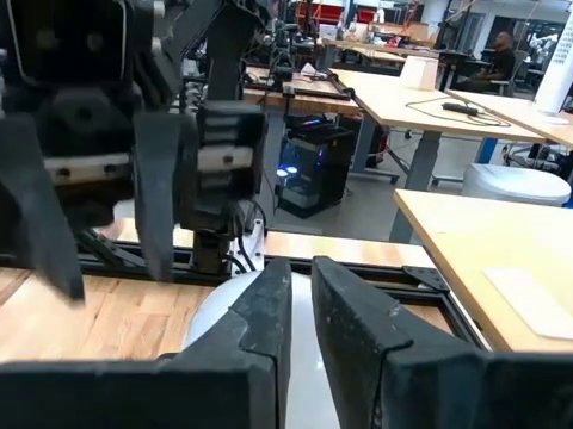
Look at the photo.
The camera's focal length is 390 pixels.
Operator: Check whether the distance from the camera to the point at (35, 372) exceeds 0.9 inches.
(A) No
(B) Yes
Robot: B
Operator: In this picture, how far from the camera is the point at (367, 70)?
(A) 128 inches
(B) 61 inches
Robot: A
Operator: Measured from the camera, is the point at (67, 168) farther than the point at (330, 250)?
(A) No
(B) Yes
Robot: A
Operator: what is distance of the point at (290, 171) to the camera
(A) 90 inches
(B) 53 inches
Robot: A
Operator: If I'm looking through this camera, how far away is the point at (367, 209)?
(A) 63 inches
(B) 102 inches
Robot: B
